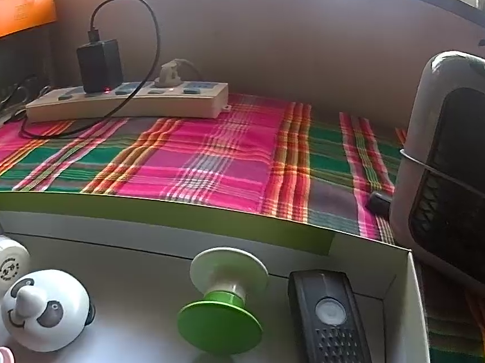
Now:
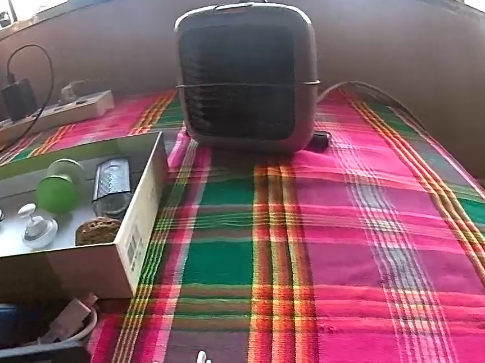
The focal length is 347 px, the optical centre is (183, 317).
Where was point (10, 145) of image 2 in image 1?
[81, 126]
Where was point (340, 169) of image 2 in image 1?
out of view
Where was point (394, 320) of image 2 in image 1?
out of view
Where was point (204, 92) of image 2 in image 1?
[454, 192]
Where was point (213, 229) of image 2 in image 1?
out of view
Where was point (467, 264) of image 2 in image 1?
out of view
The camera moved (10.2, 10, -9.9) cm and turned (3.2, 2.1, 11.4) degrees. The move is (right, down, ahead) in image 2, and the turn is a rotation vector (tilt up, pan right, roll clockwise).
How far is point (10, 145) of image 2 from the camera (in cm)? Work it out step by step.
Match in image 1: (81, 126)
Lens distortion: too large to triangulate
Estimated depth ≈ 43.5 cm
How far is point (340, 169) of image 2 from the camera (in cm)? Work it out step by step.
Match in image 1: out of view, so can't triangulate
Estimated depth ≈ 23.8 cm
